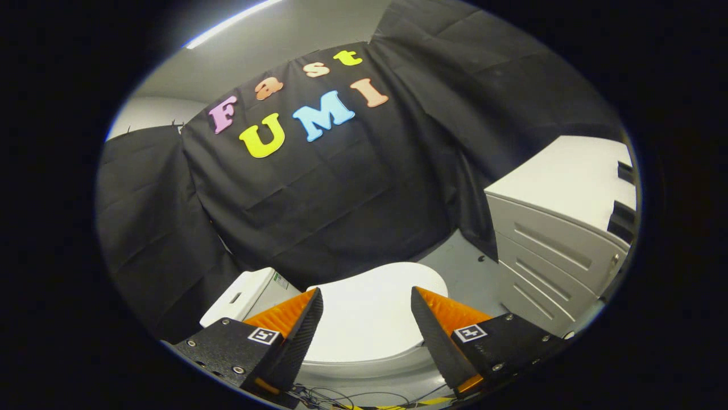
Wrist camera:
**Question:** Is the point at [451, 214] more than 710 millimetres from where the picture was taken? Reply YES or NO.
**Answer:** YES

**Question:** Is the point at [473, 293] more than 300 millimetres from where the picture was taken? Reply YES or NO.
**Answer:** YES

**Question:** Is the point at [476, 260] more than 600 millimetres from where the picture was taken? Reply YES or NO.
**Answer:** YES

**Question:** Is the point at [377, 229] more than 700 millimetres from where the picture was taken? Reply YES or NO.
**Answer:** YES

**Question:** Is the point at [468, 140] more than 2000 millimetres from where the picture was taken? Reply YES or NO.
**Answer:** NO

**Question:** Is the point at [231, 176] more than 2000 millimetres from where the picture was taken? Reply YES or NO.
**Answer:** NO

